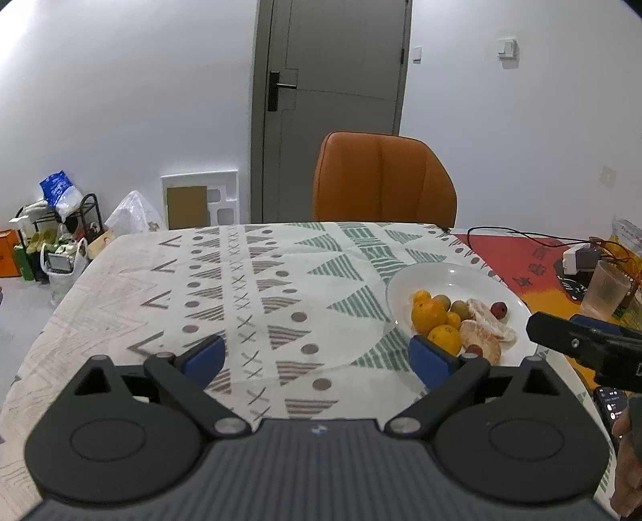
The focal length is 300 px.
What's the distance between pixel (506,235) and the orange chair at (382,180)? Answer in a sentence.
The distance is about 15.7in.

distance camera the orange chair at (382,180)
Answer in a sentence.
It's roughly 34.0in from the lens.

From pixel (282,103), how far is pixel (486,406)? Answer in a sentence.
It's about 68.1in.

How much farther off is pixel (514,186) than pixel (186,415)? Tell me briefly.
Close to 34.0in.

